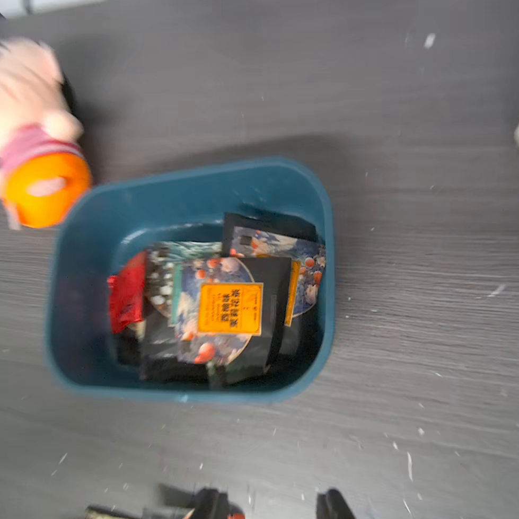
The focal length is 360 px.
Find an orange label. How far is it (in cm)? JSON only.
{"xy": [231, 301], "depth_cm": 27.3}
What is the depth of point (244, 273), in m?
0.277
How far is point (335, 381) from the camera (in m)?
0.290
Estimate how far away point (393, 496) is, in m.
0.264
